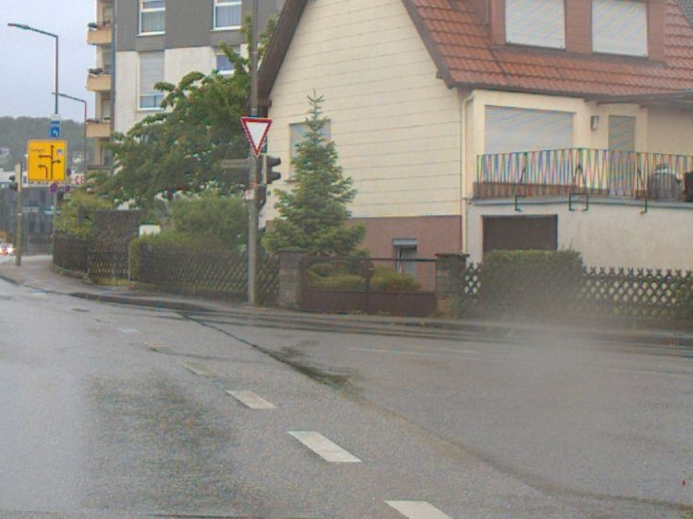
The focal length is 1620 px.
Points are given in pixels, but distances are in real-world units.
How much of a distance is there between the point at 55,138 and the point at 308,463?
52.1 m

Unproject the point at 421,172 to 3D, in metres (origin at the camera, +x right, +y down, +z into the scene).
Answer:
(1.55, -1.74, 34.34)

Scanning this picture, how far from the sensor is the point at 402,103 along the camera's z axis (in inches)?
1371

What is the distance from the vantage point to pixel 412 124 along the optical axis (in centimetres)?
3455

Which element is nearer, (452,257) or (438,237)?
(452,257)

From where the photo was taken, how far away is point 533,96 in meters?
34.0

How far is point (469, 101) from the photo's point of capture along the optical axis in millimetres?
33280

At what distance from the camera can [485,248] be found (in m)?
33.0

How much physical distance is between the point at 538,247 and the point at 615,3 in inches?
338

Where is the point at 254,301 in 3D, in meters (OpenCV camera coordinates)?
(-1.81, 0.78, 31.68)

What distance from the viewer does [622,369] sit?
1866cm

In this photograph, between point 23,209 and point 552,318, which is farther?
point 23,209

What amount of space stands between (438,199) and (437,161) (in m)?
0.76

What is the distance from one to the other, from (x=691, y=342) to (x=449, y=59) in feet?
32.7

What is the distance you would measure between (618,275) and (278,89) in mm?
13319

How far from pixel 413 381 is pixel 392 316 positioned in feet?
38.3

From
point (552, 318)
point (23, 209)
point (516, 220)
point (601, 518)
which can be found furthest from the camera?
point (23, 209)

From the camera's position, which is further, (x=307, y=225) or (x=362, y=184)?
(x=362, y=184)

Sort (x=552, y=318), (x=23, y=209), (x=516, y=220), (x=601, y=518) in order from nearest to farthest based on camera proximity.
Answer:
(x=601, y=518) < (x=552, y=318) < (x=516, y=220) < (x=23, y=209)

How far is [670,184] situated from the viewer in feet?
118

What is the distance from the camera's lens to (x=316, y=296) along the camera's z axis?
31065 mm

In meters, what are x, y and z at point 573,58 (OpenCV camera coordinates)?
(4.83, -4.14, 35.57)

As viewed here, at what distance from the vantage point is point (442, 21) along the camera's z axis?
3392 cm
